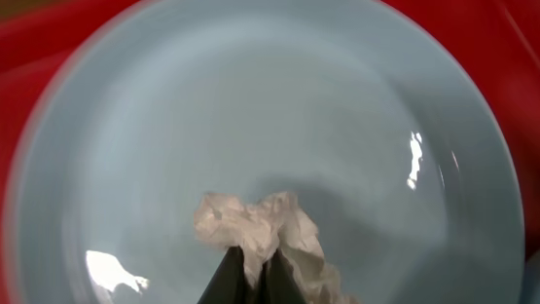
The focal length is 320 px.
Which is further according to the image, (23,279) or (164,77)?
(164,77)

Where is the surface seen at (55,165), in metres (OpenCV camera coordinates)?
(-0.082, 0.005, 0.116)

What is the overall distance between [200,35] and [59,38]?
62mm

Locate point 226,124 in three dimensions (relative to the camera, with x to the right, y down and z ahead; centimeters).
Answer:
(-1.8, -1.2, 13.1)

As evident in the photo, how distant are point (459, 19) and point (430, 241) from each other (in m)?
0.105

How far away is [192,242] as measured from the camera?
0.121 meters

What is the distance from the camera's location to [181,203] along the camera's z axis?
12.3cm

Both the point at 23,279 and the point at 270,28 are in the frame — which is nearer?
the point at 23,279

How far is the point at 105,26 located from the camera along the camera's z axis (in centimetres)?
13.6

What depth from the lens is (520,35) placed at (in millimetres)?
154

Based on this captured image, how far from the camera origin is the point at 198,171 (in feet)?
0.414

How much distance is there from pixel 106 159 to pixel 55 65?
4.9cm

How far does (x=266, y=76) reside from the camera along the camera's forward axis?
0.448 feet

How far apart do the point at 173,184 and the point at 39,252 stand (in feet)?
0.173

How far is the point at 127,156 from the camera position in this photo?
0.407 feet

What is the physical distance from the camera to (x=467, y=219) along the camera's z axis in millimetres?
127

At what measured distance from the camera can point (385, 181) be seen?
0.436 feet

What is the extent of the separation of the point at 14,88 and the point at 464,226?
19.2cm

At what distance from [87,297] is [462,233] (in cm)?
14.6

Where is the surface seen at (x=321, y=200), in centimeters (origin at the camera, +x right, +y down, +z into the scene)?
(2.1, 2.0, 12.9)
